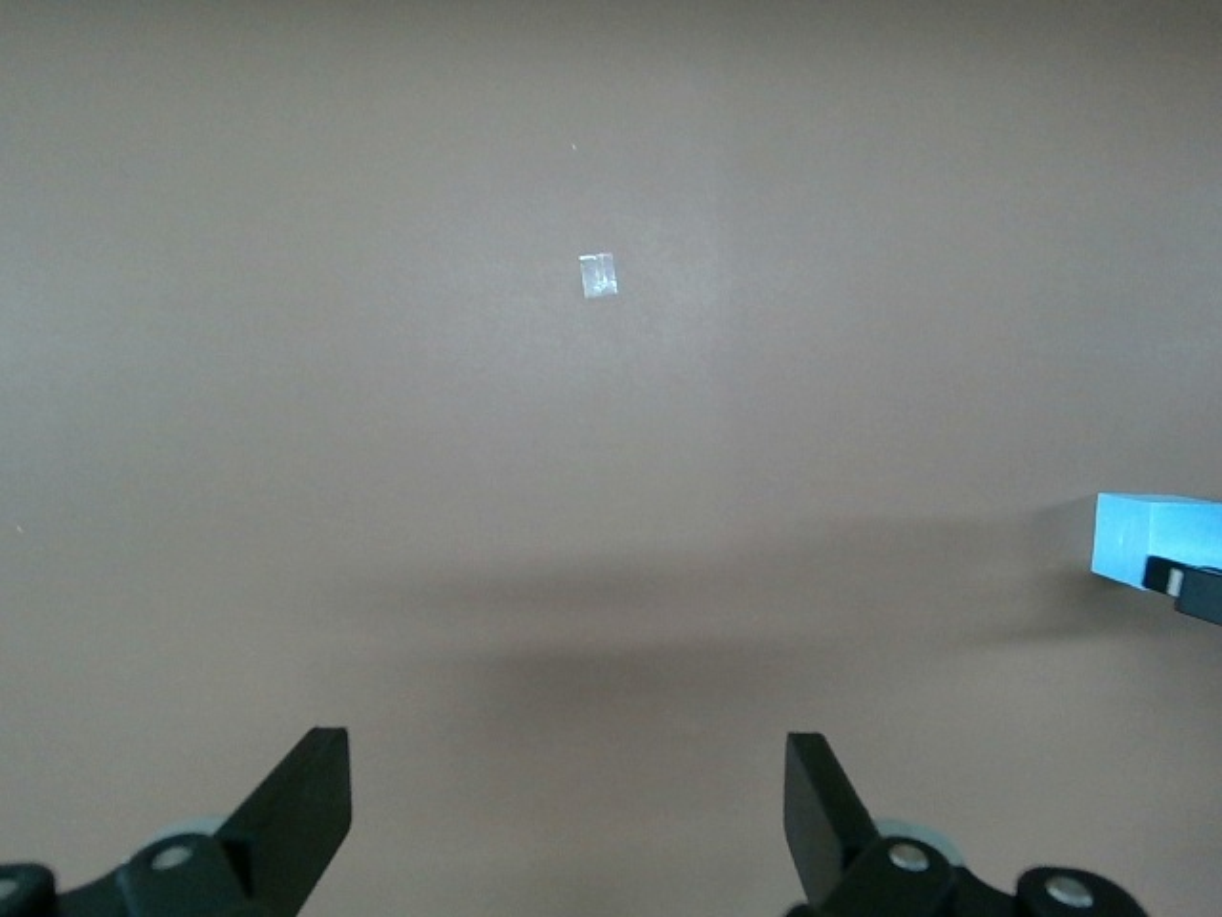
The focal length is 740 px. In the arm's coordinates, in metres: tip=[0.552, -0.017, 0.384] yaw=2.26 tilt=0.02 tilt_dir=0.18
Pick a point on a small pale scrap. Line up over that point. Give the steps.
Small pale scrap: pixel (596, 266)
Going straight down, the gripper lands at: (609, 494)
Gap right in the image ≈ -0.006 m
Gap up in the image ≈ 0.168 m
Image right, in the arm's axes = (cos(yaw), sin(yaw)) = (cos(2.26), sin(2.26)) = (-0.636, 0.772)
Image up, in the arm's axes = (-sin(yaw), cos(yaw)) = (-0.772, -0.636)
Move = gap right × image right + gap up × image up = -0.006 × (-0.636, 0.772) + 0.168 × (-0.772, -0.636) = (-0.126, -0.111) m
New position = tip + move = (0.552, -0.017) + (-0.126, -0.111) = (0.426, -0.128) m
Length of the move = √((-0.126)² + (-0.111)²) = 0.168 m
Lined up already (within 0.02 m)? 0.168 ≥ 0.02, so no
